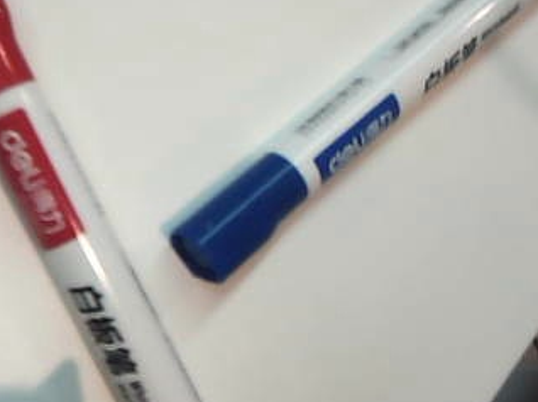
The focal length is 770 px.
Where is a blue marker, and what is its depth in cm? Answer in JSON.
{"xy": [215, 240], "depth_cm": 16.7}
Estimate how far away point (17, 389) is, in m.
0.161
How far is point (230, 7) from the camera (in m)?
0.186
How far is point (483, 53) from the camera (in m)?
0.215
